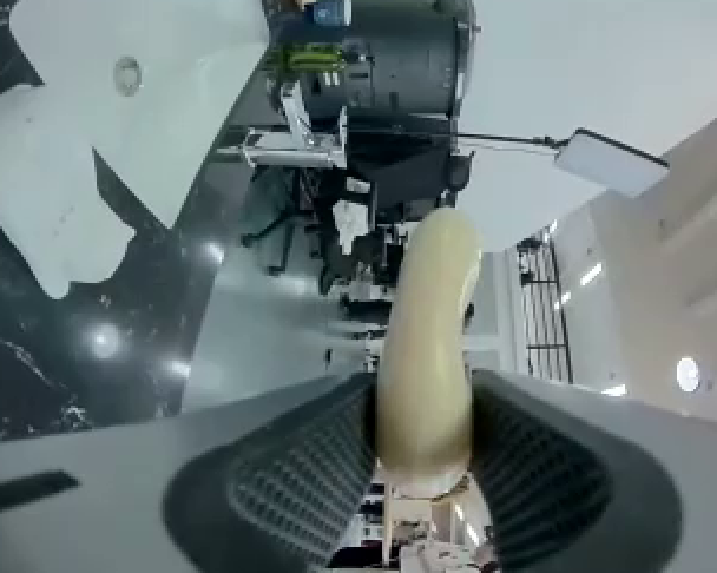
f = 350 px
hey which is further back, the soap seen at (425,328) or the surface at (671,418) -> It's the soap seen at (425,328).
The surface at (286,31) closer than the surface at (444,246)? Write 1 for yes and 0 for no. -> 0
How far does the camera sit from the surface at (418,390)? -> The depth is 10.6 centimetres.
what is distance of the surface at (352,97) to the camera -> 164.0 centimetres.
